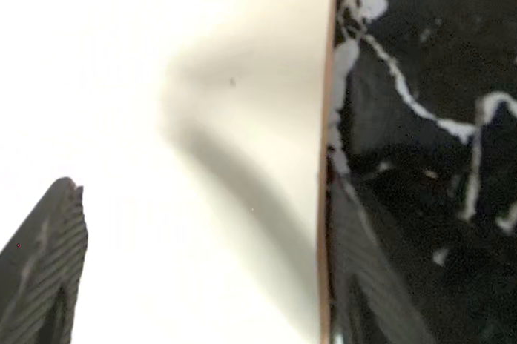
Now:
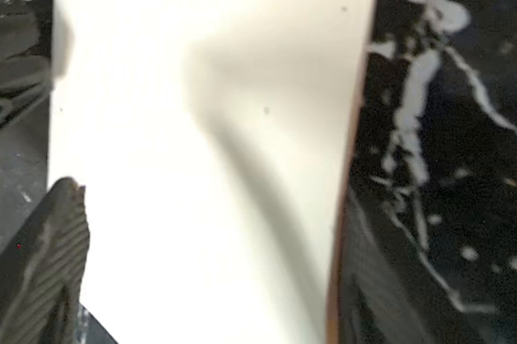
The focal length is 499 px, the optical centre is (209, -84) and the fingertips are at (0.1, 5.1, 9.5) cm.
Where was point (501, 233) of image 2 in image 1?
[424, 226]
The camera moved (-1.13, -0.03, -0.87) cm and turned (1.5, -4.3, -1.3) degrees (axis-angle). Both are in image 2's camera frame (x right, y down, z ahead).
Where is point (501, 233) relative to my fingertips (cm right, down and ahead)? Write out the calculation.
Same point in image 1: (424, 226)
Lens distortion: small
With the camera's turn undone = (424, 226) rotated by (-1.5, 4.3, 1.3) degrees = (466, 262)
Disparity in x = 466 - 501 = -35 px
Pixels from centre = 466 - 209 = 257 px
Depth = (focal length · move right - pixels from centre · move ahead) / disparity = (499 · (-1.13) - 257 · (-0.87)) / (-35) = (-563.87 - (-223.59)) / (-35) = -340.28 / (-35) = 9.7 cm
Right of the camera ≈ 5.7 cm
Down from the camera ≈ 5.8 cm
Offset = (right, down, depth) - fingertips = (5.7, 5.8, 9.7) - (0.1, 5.1, 9.5) = (5.6, 0.7, 0.2) cm
Would closing now pinch that exact spot? no
